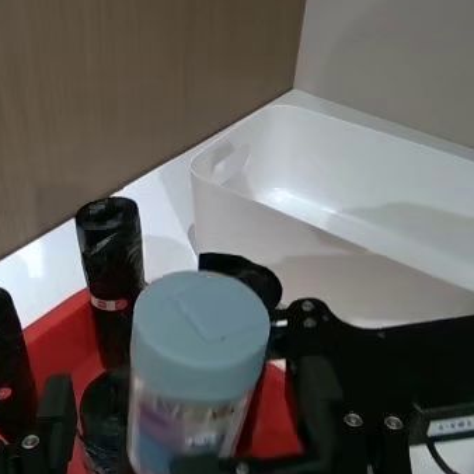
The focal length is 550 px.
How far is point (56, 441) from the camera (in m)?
0.160
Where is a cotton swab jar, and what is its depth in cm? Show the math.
Position in the image: (191, 394)
Endpoints: (131, 378), (254, 388)
Size in pixels = sqrt((254 - 131)**2 + (388 - 378)**2) = 123 px
Actual size ~ 4.0 cm
Depth = focal length * actual size / size in pixels = 550 * 4.0 / 123 = 17.9 cm
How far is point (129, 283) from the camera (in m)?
0.419
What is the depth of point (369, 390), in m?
0.215
